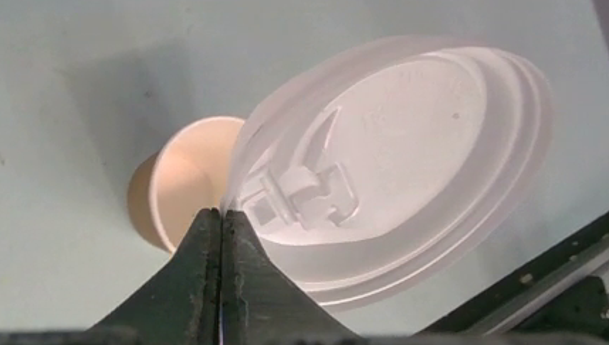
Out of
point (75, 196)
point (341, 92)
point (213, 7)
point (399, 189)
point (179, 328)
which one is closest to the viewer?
point (179, 328)

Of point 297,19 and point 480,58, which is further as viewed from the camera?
point 297,19

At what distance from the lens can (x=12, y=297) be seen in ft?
1.146

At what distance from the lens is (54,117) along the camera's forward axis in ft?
1.217

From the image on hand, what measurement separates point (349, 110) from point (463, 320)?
0.442 m

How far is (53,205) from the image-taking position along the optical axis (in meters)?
0.367

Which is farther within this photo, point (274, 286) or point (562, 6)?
point (562, 6)

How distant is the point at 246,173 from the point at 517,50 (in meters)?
0.537

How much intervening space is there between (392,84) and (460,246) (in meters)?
0.060

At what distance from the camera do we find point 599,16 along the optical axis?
0.771 metres

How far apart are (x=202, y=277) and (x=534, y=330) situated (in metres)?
0.541

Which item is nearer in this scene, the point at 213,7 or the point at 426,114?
the point at 426,114

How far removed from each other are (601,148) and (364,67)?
0.611 metres

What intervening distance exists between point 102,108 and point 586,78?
51.9 centimetres

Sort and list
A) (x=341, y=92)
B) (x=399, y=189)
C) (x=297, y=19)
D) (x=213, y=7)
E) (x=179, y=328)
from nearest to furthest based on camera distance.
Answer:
(x=179, y=328) < (x=341, y=92) < (x=399, y=189) < (x=213, y=7) < (x=297, y=19)

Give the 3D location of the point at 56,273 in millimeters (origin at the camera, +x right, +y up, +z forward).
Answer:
(-154, -63, 365)

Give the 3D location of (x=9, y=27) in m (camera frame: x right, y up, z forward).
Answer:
(-0.185, 0.091, 0.359)

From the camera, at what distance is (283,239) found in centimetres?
16.9

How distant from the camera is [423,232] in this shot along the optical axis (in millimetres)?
186

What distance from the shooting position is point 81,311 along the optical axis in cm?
37.2

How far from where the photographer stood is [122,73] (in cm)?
39.8

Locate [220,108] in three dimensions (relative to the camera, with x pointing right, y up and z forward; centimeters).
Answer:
(-6.1, 4.6, 43.7)

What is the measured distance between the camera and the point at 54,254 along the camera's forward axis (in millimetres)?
365
